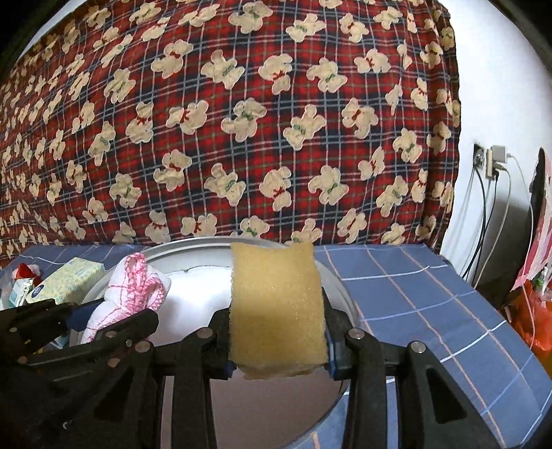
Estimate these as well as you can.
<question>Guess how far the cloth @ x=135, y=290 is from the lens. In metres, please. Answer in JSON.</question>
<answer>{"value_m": 0.119}</answer>
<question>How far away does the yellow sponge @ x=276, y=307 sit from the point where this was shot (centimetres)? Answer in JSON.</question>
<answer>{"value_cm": 8.7}</answer>
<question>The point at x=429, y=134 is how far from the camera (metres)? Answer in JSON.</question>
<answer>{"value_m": 0.343}</answer>
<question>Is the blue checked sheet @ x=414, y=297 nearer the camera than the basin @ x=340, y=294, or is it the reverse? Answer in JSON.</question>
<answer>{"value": "basin"}</answer>
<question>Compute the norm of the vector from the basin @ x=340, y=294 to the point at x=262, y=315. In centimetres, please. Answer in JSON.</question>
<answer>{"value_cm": 12.0}</answer>
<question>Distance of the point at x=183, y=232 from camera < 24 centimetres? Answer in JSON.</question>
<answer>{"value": false}</answer>
